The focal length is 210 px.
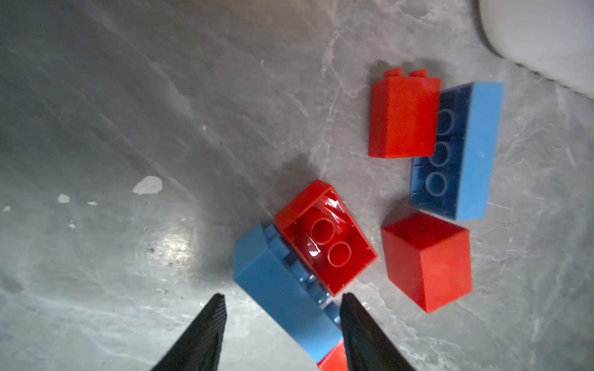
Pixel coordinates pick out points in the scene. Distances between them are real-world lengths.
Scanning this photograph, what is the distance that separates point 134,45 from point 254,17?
0.055 m

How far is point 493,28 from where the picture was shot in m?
0.117

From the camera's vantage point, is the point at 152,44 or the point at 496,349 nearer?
the point at 152,44

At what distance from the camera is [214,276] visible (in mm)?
115

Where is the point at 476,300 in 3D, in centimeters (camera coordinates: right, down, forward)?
(15.1, 8.6, 16.6)

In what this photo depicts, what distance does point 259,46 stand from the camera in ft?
0.330

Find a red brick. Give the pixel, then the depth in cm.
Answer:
(324, 248), 10.7 cm

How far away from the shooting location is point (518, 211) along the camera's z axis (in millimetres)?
160

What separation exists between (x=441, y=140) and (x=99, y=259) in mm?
189

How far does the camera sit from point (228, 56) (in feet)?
0.324

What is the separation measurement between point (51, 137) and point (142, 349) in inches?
4.29

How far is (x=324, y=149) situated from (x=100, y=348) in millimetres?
156

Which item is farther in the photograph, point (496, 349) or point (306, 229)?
point (496, 349)

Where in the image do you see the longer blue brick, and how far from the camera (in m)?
(460, 153), 0.106 m

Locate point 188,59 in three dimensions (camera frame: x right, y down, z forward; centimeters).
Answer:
(-4.6, -5.5, 9.5)

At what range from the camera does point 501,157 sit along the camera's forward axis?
0.147m

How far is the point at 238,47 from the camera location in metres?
0.099

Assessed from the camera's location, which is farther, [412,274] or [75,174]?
[412,274]

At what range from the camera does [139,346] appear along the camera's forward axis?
0.371 feet
